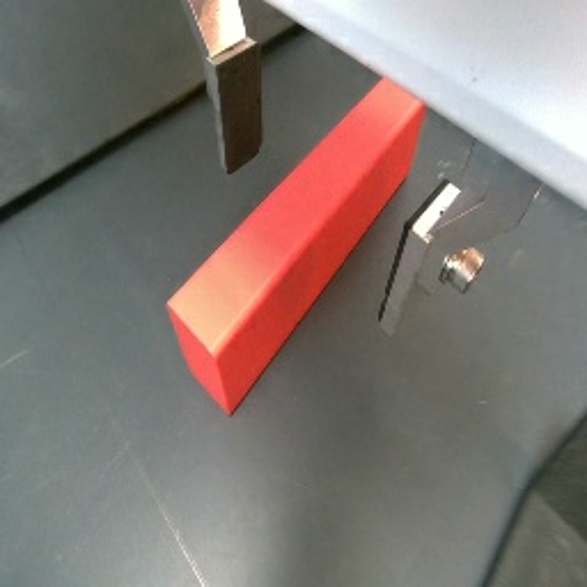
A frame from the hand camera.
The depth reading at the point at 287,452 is 14.3 cm.
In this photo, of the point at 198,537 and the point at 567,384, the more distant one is the point at 567,384.
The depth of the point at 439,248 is 10.2 cm.
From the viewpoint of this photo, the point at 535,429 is 14.7 cm away.
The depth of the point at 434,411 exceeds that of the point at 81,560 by 2.5 cm.
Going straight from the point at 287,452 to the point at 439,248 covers 8.2 cm.
